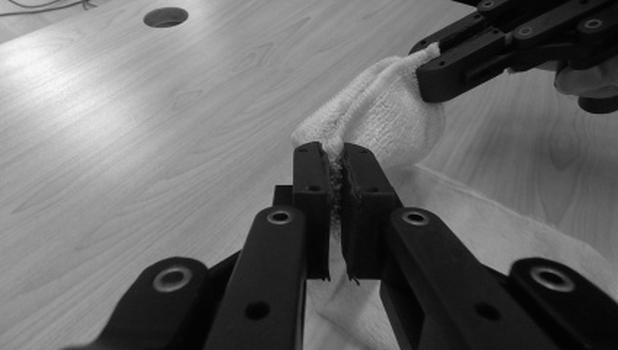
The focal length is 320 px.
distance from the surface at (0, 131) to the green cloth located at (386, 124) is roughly twenty-nine centimetres
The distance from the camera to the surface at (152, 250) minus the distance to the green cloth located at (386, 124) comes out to five centimetres.
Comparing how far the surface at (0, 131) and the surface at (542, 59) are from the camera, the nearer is the surface at (542, 59).
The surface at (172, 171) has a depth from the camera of twenty-two centimetres.
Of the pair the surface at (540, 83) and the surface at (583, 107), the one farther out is the surface at (540, 83).
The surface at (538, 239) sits nineteen centimetres from the camera.
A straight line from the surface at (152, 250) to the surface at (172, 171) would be six centimetres long.
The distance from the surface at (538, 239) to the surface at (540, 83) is eighteen centimetres.
